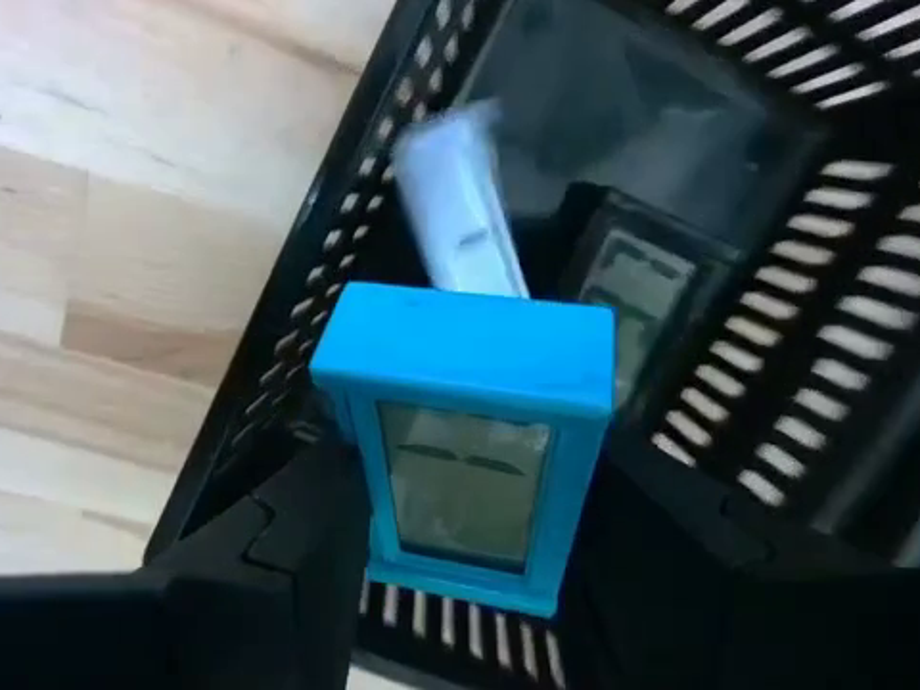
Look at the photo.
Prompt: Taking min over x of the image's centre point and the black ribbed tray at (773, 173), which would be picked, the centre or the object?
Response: the centre

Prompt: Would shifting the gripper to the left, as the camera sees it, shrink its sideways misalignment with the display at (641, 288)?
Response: no

